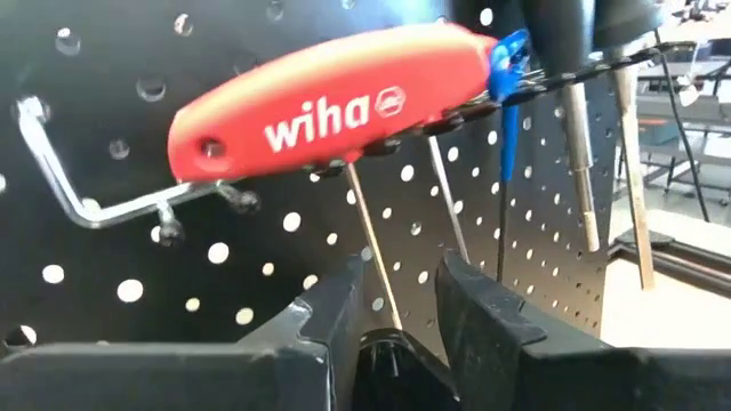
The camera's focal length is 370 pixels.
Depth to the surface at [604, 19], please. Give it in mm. 141 millimeters
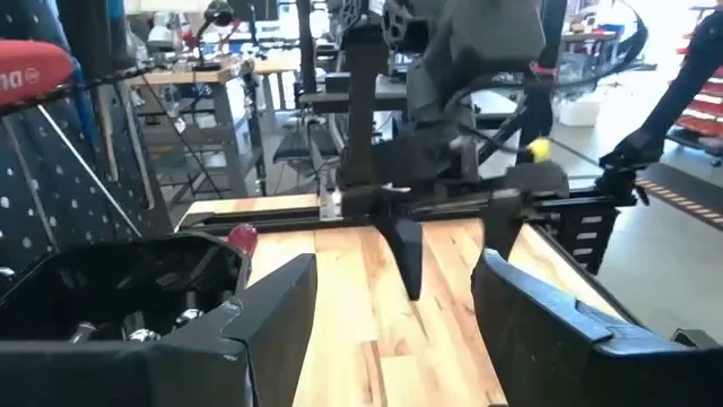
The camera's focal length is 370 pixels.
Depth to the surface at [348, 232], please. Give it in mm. 777 millimeters
